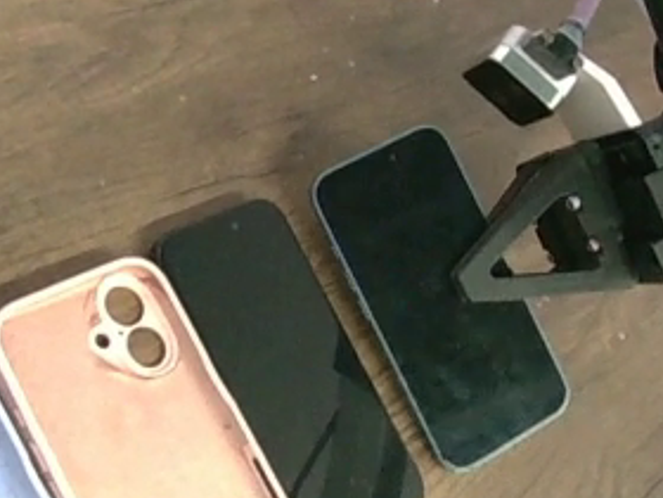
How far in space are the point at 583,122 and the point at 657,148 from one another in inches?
1.78

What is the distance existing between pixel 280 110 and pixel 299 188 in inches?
1.66

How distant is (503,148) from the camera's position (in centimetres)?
55.4

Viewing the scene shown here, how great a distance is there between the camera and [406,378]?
0.411 m

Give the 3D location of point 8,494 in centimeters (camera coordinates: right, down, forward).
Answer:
(-10.3, 7.8, 29.7)

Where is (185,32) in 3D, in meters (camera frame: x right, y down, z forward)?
(-0.069, -0.102, 0.430)

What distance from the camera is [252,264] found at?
38.8 cm

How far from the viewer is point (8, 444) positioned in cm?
30.0

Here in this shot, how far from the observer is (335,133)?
46.7cm

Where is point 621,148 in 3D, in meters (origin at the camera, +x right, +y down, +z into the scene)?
(0.128, -0.045, 0.412)

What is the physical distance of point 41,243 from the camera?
0.342m

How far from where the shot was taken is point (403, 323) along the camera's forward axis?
1.360 ft

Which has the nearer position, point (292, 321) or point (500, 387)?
point (292, 321)

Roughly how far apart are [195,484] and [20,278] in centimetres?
9.7

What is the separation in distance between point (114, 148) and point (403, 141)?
0.435ft

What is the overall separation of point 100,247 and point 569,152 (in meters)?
0.211

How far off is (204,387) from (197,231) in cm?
6.4

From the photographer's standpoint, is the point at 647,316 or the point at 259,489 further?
the point at 647,316

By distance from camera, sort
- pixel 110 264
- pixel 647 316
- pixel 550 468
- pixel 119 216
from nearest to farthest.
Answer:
pixel 110 264 → pixel 119 216 → pixel 550 468 → pixel 647 316

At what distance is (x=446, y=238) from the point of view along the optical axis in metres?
0.428

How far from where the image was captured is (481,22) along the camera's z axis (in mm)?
596

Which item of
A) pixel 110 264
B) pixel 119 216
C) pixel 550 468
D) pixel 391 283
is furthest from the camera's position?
pixel 550 468
